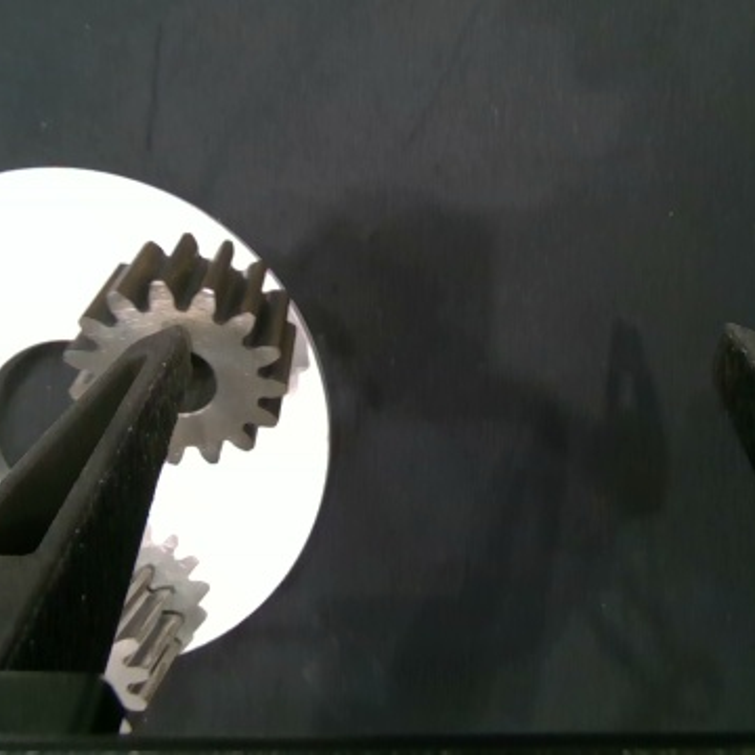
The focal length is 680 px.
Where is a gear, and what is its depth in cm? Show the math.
Pixel: (181, 290)
Endpoints: (104, 287), (280, 406)
Size in the image = sqrt((280 - 104)**2 + (406 - 287)**2) = 212 px
Physical size ~ 4.0 cm
Distance = focal length * physical size / size in the image = 680 * 4.0 / 212 = 12.8 cm
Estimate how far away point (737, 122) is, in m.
0.174
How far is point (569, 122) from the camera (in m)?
0.175
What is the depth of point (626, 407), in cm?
18.7
